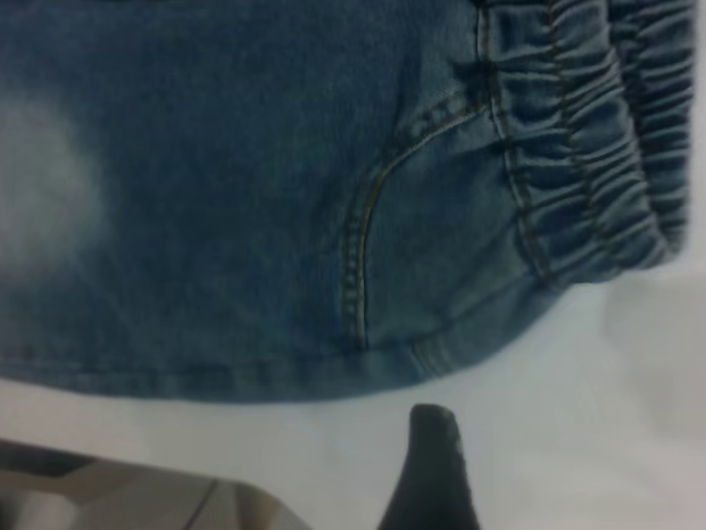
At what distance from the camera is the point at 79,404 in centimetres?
37.5

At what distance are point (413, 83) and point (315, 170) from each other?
55 millimetres

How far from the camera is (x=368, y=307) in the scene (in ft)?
0.928

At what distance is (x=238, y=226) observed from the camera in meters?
0.310

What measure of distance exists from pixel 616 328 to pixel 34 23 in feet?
1.013

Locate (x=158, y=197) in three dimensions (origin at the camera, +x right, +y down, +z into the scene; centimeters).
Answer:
(-9.2, -3.2, 33.0)

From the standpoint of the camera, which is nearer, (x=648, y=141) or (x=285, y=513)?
(x=648, y=141)

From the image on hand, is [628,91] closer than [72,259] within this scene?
Yes

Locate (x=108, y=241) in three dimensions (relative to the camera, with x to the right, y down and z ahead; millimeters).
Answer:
(-123, -12, 349)

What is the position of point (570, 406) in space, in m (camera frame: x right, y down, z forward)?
(0.080, 0.052, 0.258)

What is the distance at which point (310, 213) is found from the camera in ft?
0.956

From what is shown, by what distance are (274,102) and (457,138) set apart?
0.083 m

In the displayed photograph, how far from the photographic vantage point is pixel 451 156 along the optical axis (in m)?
0.258

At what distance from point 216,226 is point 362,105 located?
9.0 centimetres

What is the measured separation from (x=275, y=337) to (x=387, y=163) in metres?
0.094

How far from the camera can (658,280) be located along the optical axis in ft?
0.785

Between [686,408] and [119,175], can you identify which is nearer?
[686,408]

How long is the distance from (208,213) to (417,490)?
239mm

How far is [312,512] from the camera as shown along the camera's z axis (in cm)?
31.5

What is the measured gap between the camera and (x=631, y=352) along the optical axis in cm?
24.6

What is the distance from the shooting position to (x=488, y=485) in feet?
0.904
